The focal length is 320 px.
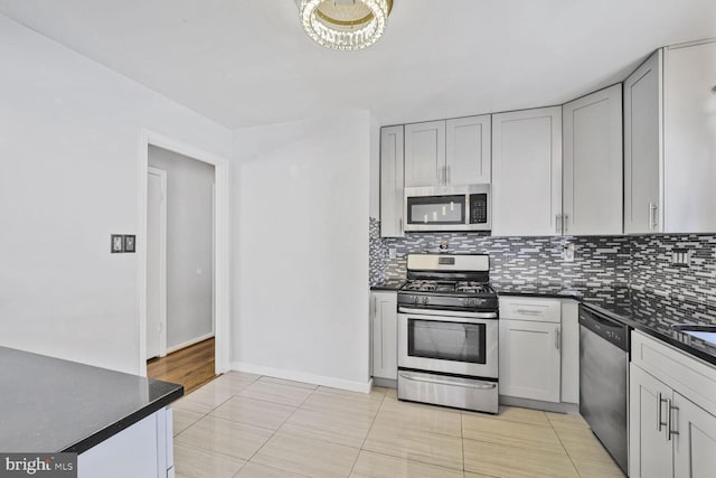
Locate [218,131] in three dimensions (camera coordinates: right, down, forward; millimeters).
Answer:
(-1358, -1047, 3160)

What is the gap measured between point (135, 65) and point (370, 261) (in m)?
2.20

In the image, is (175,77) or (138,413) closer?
(138,413)

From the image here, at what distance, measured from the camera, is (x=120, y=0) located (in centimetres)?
153

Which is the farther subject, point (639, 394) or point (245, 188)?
point (245, 188)

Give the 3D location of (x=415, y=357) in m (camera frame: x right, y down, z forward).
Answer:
(0.48, 0.98, 2.68)

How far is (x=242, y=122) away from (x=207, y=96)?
0.58 meters

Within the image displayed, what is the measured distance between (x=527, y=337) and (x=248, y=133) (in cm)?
313

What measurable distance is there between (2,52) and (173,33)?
2.69ft

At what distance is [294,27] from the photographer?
1.70 metres

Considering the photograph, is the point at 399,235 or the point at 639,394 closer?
the point at 639,394

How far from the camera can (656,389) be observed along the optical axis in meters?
1.56

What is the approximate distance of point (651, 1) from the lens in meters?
1.50

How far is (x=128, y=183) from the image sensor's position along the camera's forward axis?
2.24 m

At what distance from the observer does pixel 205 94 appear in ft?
8.23

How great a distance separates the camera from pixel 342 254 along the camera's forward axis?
9.56ft

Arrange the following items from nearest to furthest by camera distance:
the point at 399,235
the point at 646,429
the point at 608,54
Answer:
the point at 646,429 < the point at 608,54 < the point at 399,235

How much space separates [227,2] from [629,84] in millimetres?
2520

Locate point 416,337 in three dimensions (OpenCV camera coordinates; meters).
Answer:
(0.49, 0.82, 2.69)

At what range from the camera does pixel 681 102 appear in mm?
1832

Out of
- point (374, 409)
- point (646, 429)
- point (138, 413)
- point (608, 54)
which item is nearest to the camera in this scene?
point (138, 413)

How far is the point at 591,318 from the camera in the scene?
2.18 meters

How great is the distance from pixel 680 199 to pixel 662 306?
0.69 m
